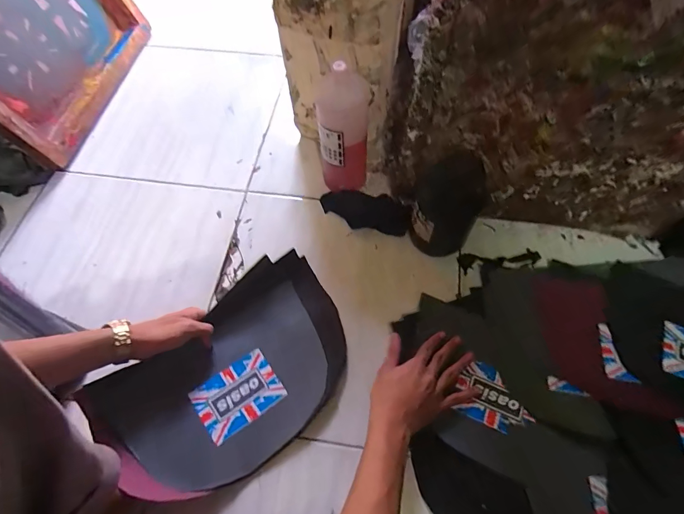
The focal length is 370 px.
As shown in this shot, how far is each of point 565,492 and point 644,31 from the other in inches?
20.41

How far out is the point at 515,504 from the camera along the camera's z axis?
18.48 inches

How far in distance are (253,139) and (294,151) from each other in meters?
0.10

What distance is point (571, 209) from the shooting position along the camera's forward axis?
609 millimetres

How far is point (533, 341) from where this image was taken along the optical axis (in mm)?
561

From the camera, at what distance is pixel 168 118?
2.788 feet

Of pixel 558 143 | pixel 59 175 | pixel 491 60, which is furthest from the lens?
pixel 59 175

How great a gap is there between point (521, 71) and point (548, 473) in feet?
1.62

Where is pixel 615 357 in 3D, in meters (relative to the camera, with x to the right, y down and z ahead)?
(0.402, 0.148, 0.550)

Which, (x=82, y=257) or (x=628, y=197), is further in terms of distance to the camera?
(x=82, y=257)

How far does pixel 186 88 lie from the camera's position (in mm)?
865

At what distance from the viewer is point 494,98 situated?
1.466ft

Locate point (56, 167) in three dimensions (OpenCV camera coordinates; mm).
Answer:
(-566, -178, 741)

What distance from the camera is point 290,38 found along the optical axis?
573mm

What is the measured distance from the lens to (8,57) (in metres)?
0.70

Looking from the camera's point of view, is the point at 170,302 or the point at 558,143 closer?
the point at 558,143

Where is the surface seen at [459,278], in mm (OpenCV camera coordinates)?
(195, 35, 616)

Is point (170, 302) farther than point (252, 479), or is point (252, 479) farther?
point (170, 302)

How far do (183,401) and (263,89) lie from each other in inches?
25.67

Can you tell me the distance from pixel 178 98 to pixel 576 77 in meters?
0.80

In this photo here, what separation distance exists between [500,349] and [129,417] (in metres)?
0.53

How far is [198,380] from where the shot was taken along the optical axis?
0.55 meters

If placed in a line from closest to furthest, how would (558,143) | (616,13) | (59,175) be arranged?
1. (616,13)
2. (558,143)
3. (59,175)
